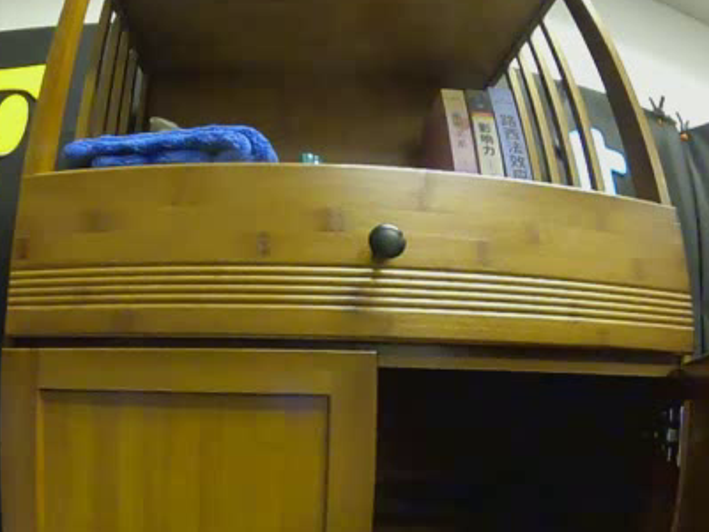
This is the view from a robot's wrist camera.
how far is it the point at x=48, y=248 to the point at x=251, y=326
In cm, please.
17.4
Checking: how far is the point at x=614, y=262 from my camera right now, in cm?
44.7
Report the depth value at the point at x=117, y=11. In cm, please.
68.4
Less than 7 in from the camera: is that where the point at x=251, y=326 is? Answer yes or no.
no
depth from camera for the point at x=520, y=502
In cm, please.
66.2
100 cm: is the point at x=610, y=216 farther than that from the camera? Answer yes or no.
no
